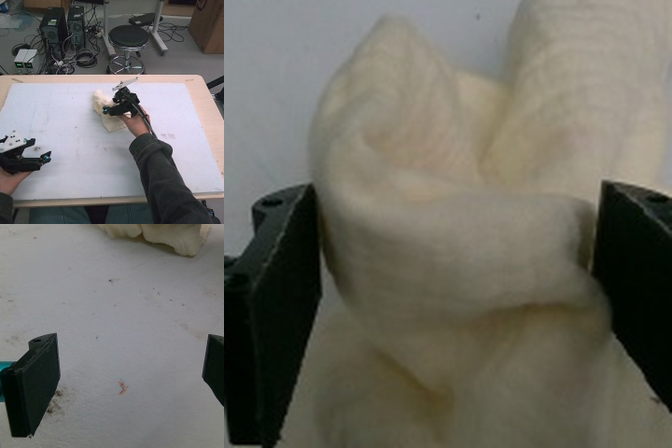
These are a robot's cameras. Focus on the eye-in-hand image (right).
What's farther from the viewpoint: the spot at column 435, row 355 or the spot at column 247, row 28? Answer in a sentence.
It would be the spot at column 247, row 28.
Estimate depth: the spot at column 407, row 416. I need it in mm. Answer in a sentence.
Its depth is about 114 millimeters.
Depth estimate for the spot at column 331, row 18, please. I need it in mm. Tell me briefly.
Maybe 213 millimeters.
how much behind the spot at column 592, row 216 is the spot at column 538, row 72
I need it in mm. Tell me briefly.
Around 47 millimeters deeper.
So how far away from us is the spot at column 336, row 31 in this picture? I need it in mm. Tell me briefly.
210 millimeters from the camera.
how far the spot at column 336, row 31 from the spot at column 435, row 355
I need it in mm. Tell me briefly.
About 150 millimeters apart.
